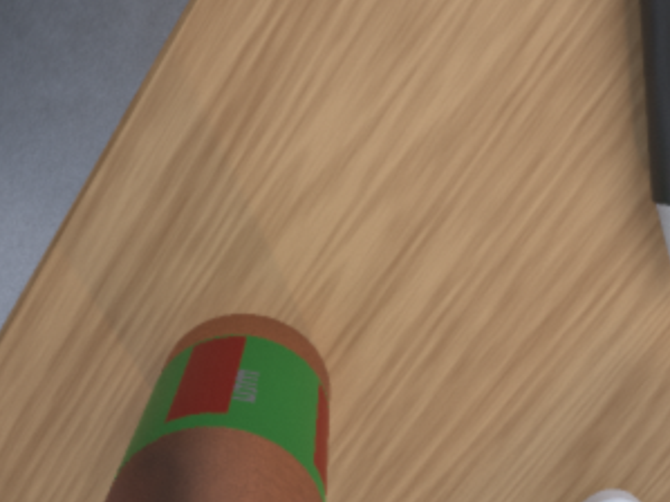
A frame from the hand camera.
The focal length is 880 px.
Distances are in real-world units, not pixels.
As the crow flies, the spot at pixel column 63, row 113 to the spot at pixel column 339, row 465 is 37 inches.
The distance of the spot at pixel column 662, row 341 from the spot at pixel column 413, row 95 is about 4 inches.
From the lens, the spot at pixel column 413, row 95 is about 9 inches away.
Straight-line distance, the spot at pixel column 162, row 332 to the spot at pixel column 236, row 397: 2 inches.
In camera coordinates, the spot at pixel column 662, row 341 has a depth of 10 inches.
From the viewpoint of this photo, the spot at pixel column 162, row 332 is 10 inches away.
